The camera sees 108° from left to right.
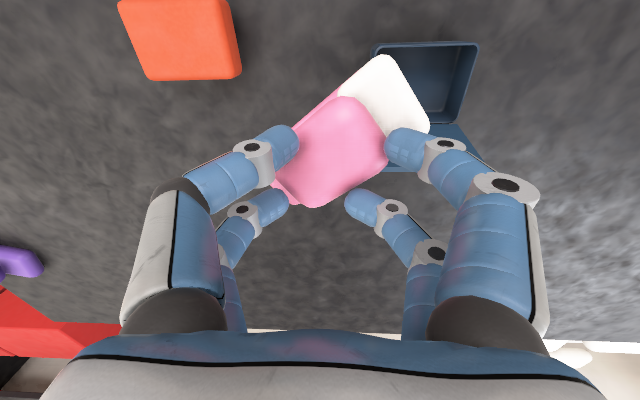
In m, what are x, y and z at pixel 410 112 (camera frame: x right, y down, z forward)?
(0.048, -0.046, 0.123)

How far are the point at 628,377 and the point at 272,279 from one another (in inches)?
83.86

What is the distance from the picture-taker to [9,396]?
1064 millimetres

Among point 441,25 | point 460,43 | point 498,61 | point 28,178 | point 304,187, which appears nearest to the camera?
point 304,187

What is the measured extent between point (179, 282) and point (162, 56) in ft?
1.255

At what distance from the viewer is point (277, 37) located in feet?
1.098

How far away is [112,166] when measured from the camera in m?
0.478

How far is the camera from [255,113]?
40.0cm

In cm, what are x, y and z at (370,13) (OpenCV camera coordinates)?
(6.8, -25.1, 31.4)

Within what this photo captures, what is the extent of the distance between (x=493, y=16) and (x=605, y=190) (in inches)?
16.70

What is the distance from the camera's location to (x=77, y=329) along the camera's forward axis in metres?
1.044

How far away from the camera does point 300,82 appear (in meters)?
0.368

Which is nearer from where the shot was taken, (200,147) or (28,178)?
(200,147)

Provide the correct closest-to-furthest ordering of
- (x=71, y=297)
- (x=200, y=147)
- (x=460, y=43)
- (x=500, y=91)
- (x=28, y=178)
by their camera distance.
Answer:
(x=460, y=43)
(x=500, y=91)
(x=200, y=147)
(x=28, y=178)
(x=71, y=297)

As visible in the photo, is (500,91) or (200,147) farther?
(200,147)

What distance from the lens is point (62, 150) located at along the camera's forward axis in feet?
1.514

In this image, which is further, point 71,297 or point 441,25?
point 71,297

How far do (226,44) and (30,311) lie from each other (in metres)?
1.548

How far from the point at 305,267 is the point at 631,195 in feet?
2.319

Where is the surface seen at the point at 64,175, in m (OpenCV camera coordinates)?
(-0.544, -0.052, 0.497)

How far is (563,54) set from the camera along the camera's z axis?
33.1 centimetres

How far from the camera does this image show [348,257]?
24.04 inches

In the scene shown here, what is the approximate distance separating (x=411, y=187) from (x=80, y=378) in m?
0.496
